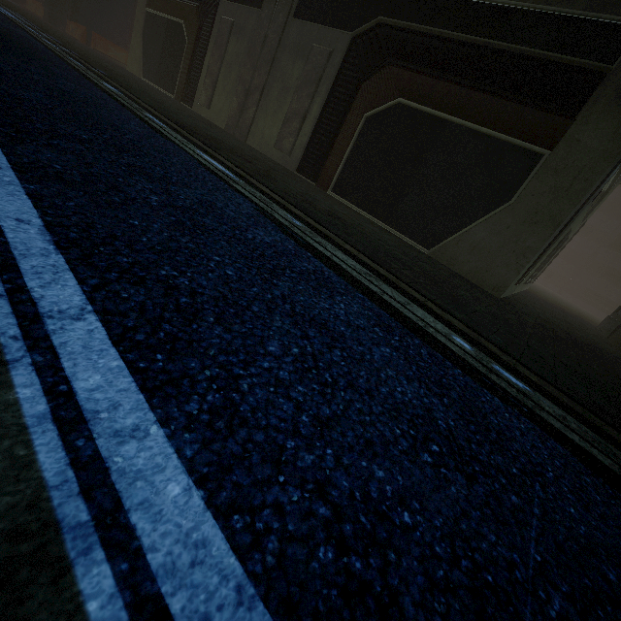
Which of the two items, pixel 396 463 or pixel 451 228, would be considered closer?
pixel 396 463

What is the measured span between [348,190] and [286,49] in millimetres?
6048

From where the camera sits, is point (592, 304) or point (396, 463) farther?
point (592, 304)

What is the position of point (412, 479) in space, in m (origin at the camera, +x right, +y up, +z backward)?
(0.45, -0.75, -1.37)

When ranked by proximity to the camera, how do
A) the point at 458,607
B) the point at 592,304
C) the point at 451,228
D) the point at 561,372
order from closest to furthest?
the point at 458,607 → the point at 561,372 → the point at 451,228 → the point at 592,304

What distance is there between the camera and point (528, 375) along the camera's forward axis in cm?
343

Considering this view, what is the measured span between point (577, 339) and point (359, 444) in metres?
9.65

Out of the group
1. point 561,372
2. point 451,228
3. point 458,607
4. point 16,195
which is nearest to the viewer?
point 458,607

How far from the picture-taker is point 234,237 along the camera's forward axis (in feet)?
9.63

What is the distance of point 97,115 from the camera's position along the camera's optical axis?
4.64 metres

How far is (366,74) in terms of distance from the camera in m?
9.56

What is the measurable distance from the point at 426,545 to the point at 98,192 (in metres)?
2.99

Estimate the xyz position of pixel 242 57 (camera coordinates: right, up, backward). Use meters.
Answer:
(-2.80, 10.35, -12.71)

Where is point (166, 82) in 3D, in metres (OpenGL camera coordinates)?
(-7.57, 11.95, -16.31)

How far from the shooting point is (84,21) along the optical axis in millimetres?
21750

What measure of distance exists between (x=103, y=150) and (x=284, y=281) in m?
2.60

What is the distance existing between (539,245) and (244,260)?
7.60 m

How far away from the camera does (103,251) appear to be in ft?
5.77

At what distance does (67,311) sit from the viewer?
1282mm

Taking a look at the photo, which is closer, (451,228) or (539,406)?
(539,406)

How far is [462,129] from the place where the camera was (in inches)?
318

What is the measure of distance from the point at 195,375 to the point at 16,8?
33.2m

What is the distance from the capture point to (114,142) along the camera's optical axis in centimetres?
385
